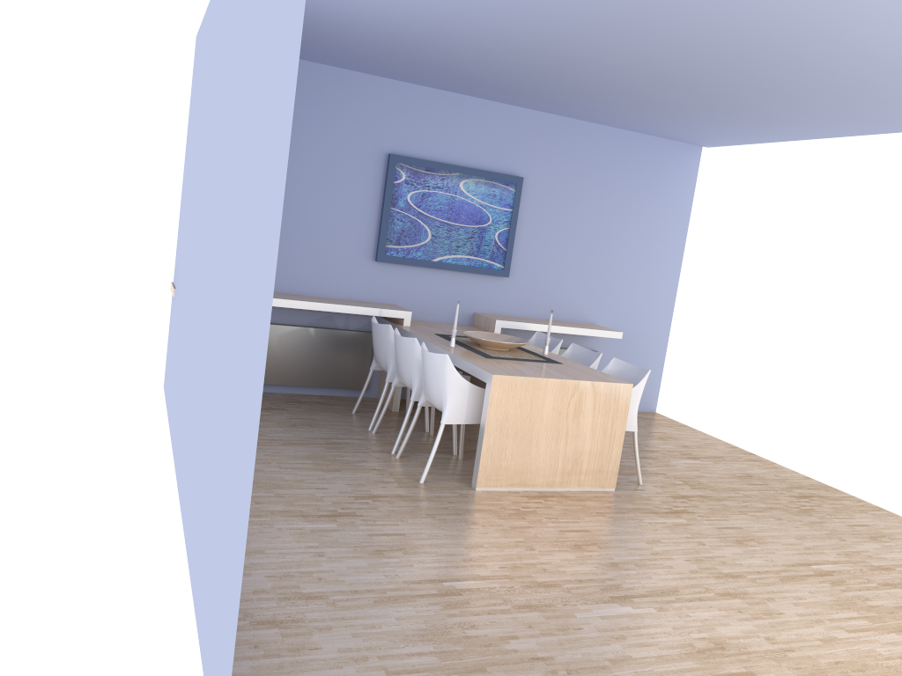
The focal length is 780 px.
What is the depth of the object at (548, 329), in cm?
583.4
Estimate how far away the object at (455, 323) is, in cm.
554.2
